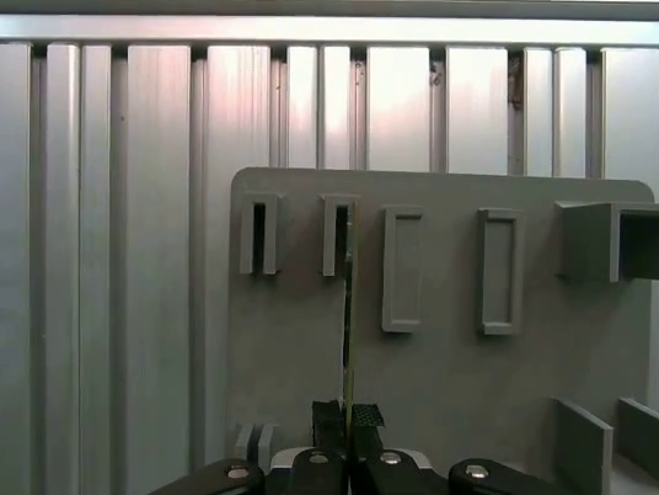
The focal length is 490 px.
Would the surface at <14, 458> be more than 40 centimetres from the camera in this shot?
No.
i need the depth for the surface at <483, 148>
Roughly 24.5 centimetres from the viewpoint.
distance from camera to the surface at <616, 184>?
Estimated at 24.0 centimetres.
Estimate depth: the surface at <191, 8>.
About 23.9 centimetres from the camera.
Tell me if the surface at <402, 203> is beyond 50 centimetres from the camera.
No.
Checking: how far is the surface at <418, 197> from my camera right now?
23.5 centimetres.
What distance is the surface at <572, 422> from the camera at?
Looks like 22.5 centimetres.
